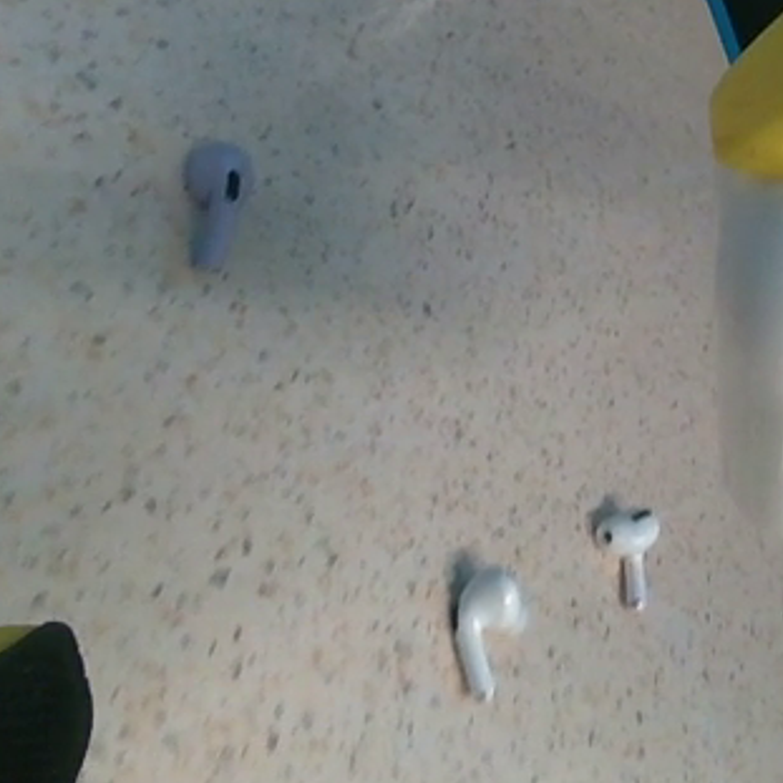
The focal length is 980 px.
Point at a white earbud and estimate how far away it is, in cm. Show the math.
Position in the image: (623, 537)
Endpoints: (626, 514), (626, 605)
Size in the image = 605 - 514 = 91 px
Actual size ≈ 3.0 cm
Distance from the camera = focal length × actual size / size in the image = 980 × 3.0 / 91 = 32.3 cm
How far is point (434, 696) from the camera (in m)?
0.239
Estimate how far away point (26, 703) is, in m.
0.087
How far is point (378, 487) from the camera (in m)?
0.249
